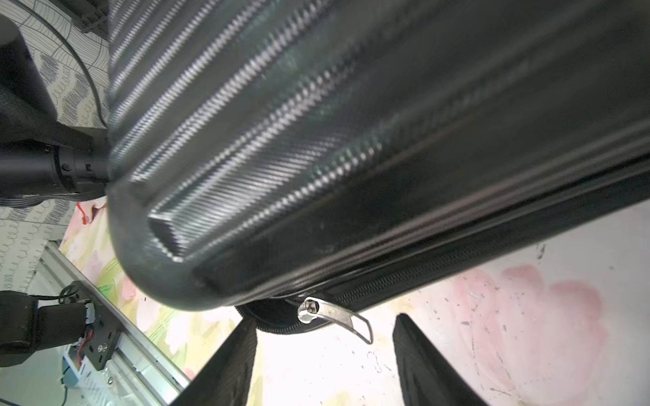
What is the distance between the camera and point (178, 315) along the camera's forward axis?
1.123 feet

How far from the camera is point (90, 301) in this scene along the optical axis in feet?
1.388

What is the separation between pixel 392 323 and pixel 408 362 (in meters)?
0.165

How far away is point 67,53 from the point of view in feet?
1.746

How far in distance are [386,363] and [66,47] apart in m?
0.868

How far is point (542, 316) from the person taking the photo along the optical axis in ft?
0.610

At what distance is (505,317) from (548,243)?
0.229ft

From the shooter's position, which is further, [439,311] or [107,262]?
[107,262]

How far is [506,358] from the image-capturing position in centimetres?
18.9

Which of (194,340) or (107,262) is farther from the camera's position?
(107,262)

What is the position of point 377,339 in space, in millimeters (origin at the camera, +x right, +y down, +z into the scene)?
(57, 131, 230)

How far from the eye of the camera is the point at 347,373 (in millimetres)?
234

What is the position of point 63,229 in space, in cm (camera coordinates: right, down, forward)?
(-67.0, 7.0, 58.9)

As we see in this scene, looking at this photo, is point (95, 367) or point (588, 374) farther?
point (95, 367)

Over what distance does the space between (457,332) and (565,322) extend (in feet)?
0.256

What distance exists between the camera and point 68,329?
0.382 m

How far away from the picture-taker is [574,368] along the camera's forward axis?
0.173 m
